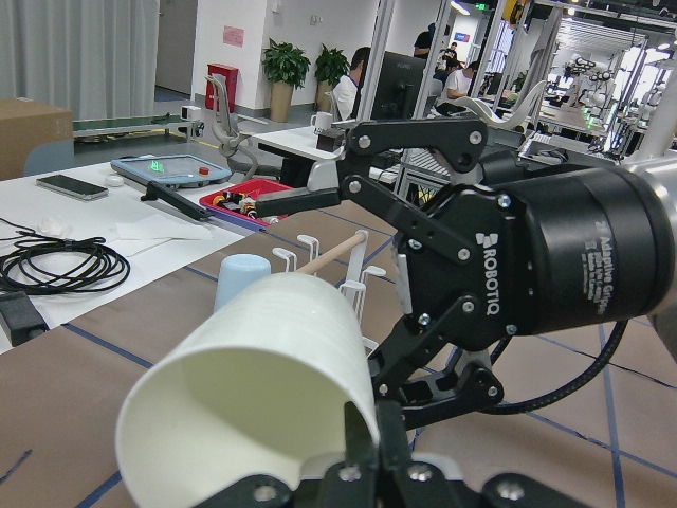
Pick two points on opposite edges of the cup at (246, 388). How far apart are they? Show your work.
Physical size ≈ 7.9 cm
Edge pixels: (120, 412), (367, 366)
Apparent size = √((367 − 120)² + (412 − 366)²) = 251 px
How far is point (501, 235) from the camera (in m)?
0.22
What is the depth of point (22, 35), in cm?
333.3
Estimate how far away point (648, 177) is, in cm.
21.9
